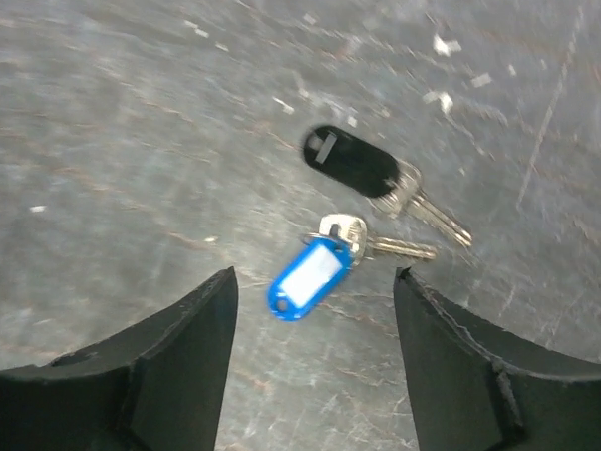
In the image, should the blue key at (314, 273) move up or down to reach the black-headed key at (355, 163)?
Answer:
up
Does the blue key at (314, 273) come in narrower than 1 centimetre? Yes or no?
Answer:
No.
